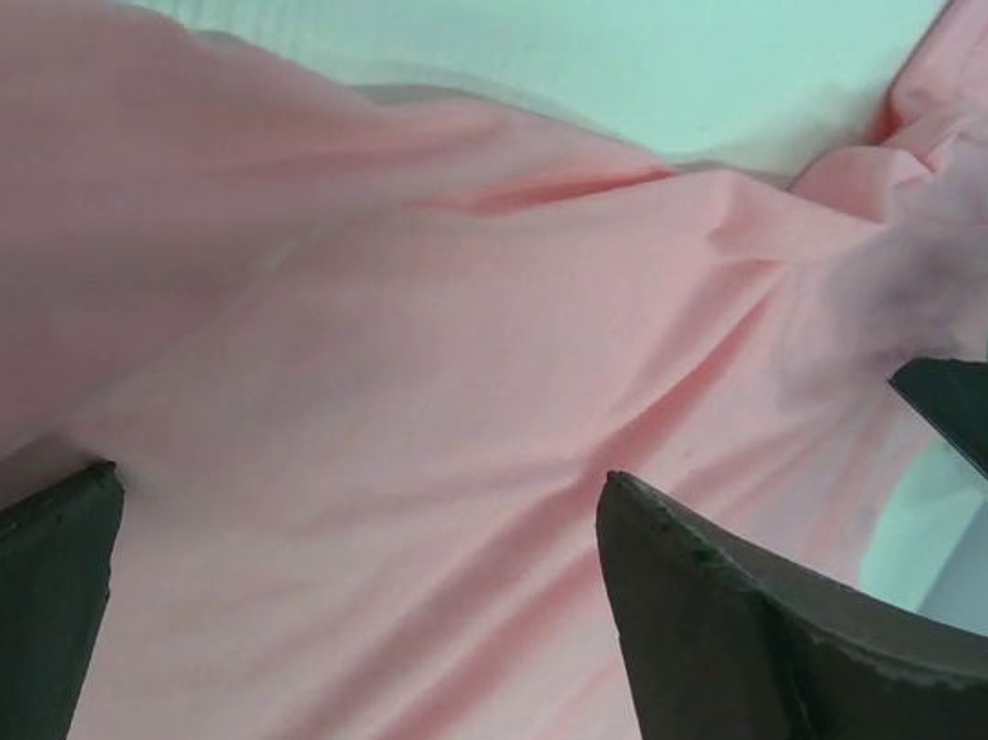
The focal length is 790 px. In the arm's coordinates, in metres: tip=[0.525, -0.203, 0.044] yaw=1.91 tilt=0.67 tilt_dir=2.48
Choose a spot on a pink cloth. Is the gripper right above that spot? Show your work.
Pink cloth: at (15, 221)
Spot straight below the gripper: (305, 427)
Gap right in the image ≈ -0.046 m
Gap up in the image ≈ 0.054 m
Image right, in the arm's axes = (cos(yaw), sin(yaw)) = (cos(1.91), sin(1.91)) = (-0.333, 0.943)
Image up, in the arm's axes = (-sin(yaw), cos(yaw)) = (-0.943, -0.333)
Move = gap right × image right + gap up × image up = -0.046 × (-0.333, 0.943) + 0.054 × (-0.943, -0.333) = (-0.036, -0.061) m
Target = tip + move = (0.525, -0.203) + (-0.036, -0.061) = (0.489, -0.264) m
Length of the move = √((-0.036)² + (-0.061)²) = 0.071 m
Lined up (within 0.02 m)? 0.071 ≥ 0.02, so no
